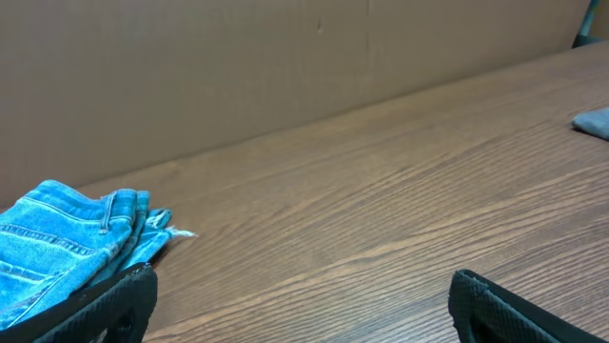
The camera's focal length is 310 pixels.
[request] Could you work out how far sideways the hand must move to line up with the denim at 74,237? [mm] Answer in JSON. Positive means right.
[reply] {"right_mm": -258}
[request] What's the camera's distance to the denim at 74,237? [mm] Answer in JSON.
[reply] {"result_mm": 342}
